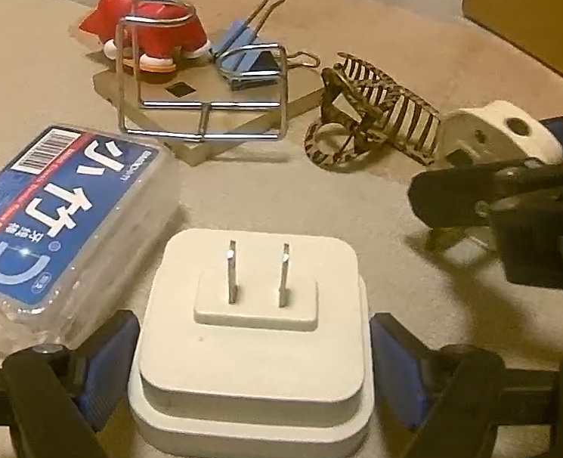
Input: Find a blue label. Give the pixel, then the depth in centimetres.
Output: [53, 229], 15.4cm
Input: Who's farther from the camera here, the blue binder clip located at [249, 47] or the spot at [561, 299]?
Output: blue binder clip located at [249, 47]
Input: Is there a white square charger in view? Return a boolean.
Output: True
Input: Camera distance of the spot at [344, 442] (centimetres)?
Output: 12.6
Input: Which is the more distant of the red figurine located at [151, 25] and the spot at [118, 357]?
Output: red figurine located at [151, 25]
